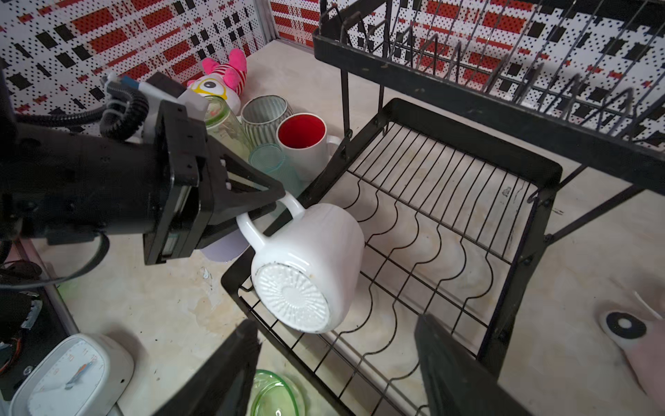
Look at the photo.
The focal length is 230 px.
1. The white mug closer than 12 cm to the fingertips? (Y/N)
Y
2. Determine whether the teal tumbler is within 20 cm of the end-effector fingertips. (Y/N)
N
